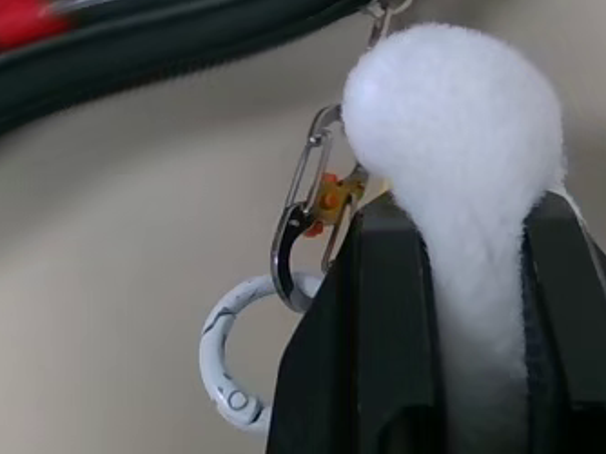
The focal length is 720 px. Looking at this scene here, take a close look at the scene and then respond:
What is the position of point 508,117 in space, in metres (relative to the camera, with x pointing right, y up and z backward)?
(0.022, 0.012, -0.074)

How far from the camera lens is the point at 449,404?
69 mm

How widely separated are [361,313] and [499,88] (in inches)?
1.19

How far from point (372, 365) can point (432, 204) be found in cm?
1.9

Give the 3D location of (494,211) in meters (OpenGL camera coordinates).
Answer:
(0.019, 0.002, -0.071)

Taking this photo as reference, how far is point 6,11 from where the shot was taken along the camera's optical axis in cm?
12.1

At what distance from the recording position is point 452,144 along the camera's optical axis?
73mm

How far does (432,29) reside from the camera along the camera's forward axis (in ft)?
0.270

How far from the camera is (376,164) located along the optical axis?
79mm

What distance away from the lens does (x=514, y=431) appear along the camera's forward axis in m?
0.068

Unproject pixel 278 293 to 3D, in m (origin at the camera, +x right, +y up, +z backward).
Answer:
(-0.003, -0.009, -0.098)

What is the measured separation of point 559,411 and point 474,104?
32 mm

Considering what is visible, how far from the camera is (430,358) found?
60 millimetres

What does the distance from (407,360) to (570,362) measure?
0.014 metres

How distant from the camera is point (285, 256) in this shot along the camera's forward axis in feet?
0.335

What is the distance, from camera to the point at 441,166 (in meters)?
0.073
